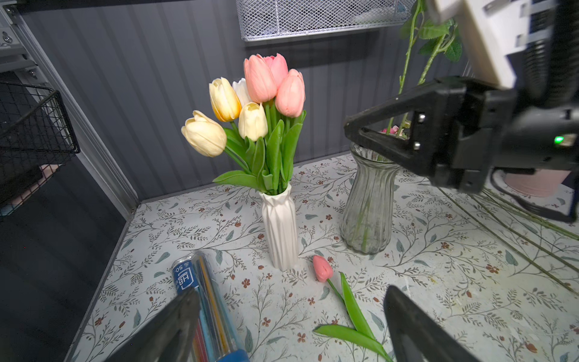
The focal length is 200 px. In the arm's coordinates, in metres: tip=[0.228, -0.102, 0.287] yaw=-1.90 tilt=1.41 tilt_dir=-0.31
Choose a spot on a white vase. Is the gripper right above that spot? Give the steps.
White vase: at (278, 207)
Where the gripper would land: below the picture
Offset right in the picture ≈ -0.028 m
Offset up in the picture ≈ 0.184 m
Picture right, in the arm's axes = (cos(yaw), sin(yaw)) = (cos(-1.90), sin(-1.90)) = (-0.323, -0.946)
Picture up, in the arm's axes = (-sin(yaw), cos(yaw)) = (0.946, -0.323)
Move = offset right · picture right + offset up · picture up = -0.028 · (-0.323, -0.946) + 0.184 · (0.946, -0.323) = (0.183, -0.033) m
Target = tip + move = (0.228, -0.102) + (0.183, -0.033) = (0.411, -0.135) m
Length of the move = √(0.183² + (-0.033)²) = 0.186 m
Lined up (within 0.02 m)? 0.186 ≥ 0.02, so no
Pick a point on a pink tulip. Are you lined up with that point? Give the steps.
Pink tulip: at (290, 98)
Where the gripper would land: below the picture
Offset right in the picture ≈ 0.004 m
Offset up in the picture ≈ 0.179 m
Picture right, in the arm's axes = (cos(yaw), sin(yaw)) = (cos(-1.90), sin(-1.90)) = (-0.323, -0.946)
Picture up, in the arm's axes = (-sin(yaw), cos(yaw)) = (0.946, -0.323)
Move = offset right · picture right + offset up · picture up = 0.004 · (-0.323, -0.946) + 0.179 · (0.946, -0.323) = (0.168, -0.062) m
Target = tip + move = (0.228, -0.102) + (0.168, -0.062) = (0.396, -0.164) m
Length of the move = √(0.168² + (-0.062)²) = 0.179 m
Lined up (within 0.02 m)? 0.179 ≥ 0.02, so no
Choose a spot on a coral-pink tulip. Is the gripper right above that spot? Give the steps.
Coral-pink tulip: at (324, 272)
Where the gripper would land: below the picture
Offset right in the picture ≈ 0.041 m
Offset up in the picture ≈ 0.157 m
Picture right, in the arm's axes = (cos(yaw), sin(yaw)) = (cos(-1.90), sin(-1.90)) = (-0.323, -0.946)
Picture up, in the arm's axes = (-sin(yaw), cos(yaw)) = (0.946, -0.323)
Move = offset right · picture right + offset up · picture up = 0.041 · (-0.323, -0.946) + 0.157 · (0.946, -0.323) = (0.135, -0.089) m
Target = tip + move = (0.228, -0.102) + (0.135, -0.089) = (0.363, -0.191) m
Length of the move = √(0.135² + (-0.089)²) = 0.162 m
Lined up (within 0.02 m)? 0.162 ≥ 0.02, so no
